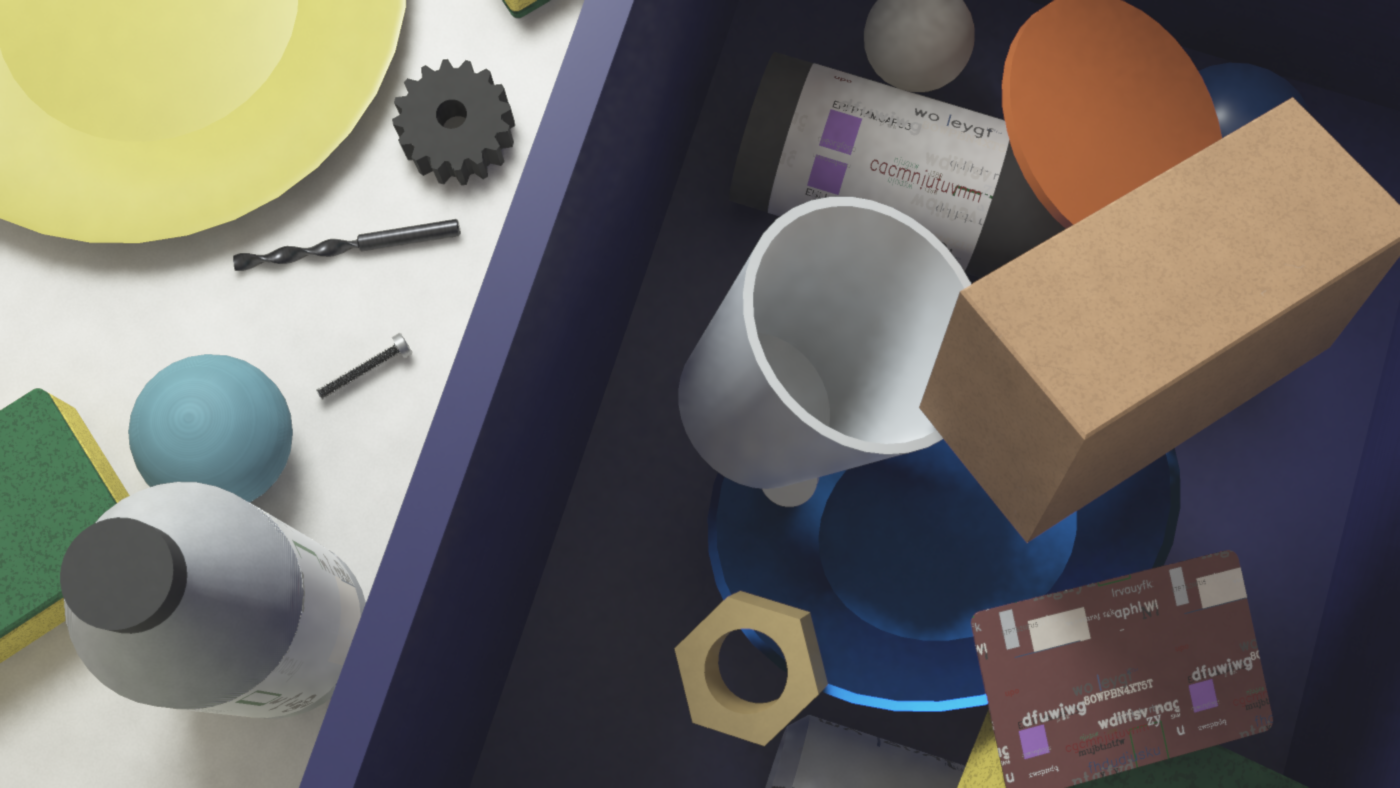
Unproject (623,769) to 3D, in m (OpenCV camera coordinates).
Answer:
(-0.027, 0.135, 0.617)

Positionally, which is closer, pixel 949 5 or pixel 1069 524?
pixel 1069 524

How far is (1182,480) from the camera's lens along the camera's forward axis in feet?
2.098

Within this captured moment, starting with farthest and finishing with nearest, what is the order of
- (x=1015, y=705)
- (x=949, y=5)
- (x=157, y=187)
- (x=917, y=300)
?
(x=157, y=187), (x=949, y=5), (x=917, y=300), (x=1015, y=705)

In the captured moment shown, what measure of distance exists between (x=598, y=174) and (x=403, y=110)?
0.202 m

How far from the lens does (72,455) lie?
2.000ft

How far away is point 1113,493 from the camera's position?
54.5 cm

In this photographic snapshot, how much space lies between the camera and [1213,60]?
2.213 ft

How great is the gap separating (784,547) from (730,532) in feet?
0.062

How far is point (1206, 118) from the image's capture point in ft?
1.984

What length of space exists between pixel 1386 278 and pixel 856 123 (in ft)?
0.714

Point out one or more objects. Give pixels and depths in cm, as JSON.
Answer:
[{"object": "gear", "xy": [444, 104], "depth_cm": 65.8}]

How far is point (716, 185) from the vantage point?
0.663 metres

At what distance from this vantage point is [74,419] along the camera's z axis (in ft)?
2.072

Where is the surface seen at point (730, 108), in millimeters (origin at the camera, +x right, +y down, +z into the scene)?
(12, -111, 670)

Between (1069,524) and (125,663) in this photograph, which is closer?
(125,663)

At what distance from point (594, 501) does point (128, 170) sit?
0.220 meters

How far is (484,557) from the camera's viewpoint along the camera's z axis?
489 mm
